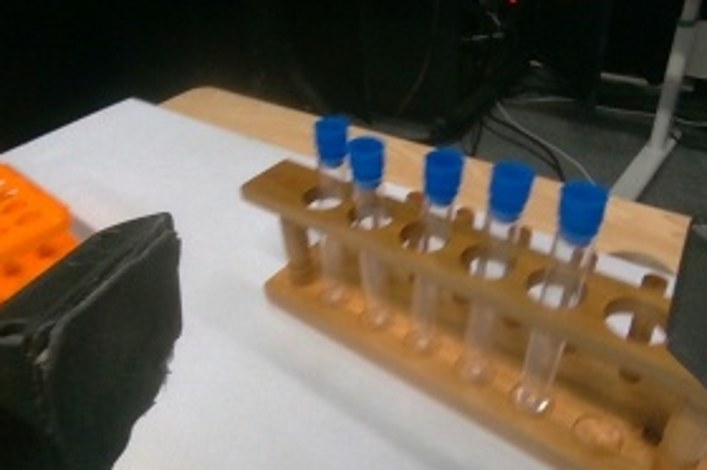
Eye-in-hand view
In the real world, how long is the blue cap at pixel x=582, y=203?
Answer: approximately 21 millimeters
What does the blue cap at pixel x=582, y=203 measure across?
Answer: approximately 14 millimeters
